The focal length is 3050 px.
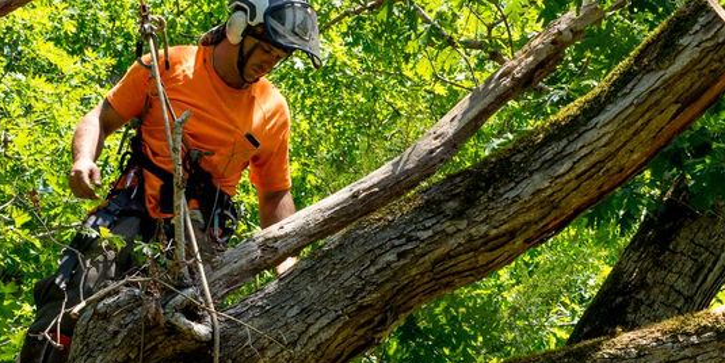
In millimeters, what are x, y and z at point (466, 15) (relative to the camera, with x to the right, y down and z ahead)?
(578, -920, 16916)

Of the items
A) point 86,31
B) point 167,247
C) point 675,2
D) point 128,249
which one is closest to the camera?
point 167,247

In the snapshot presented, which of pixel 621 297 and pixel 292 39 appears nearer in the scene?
pixel 292 39

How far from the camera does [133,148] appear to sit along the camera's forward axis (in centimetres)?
1108

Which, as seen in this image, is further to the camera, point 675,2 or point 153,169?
point 675,2

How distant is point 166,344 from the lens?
8.57m

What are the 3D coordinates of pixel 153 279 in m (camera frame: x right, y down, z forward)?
(-0.57, 0.27, 8.31)

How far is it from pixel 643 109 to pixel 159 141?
2799mm

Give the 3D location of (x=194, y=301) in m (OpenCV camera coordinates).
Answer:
(-0.48, 0.34, 8.62)

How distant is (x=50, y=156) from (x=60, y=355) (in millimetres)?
11542

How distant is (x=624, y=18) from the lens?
13952mm

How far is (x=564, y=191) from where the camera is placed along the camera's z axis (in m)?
8.62

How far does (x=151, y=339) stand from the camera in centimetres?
849

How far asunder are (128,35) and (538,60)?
838 inches

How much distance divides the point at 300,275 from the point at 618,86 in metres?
1.07

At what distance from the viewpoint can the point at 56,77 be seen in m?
26.1

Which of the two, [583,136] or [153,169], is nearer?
[583,136]

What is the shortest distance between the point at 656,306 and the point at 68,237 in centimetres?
268

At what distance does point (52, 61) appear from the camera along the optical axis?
2391 cm

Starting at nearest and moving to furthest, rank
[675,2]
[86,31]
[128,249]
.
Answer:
1. [128,249]
2. [675,2]
3. [86,31]

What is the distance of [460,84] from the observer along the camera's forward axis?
16.7 m

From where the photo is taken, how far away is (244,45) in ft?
35.9

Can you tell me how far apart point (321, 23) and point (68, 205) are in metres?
1.79
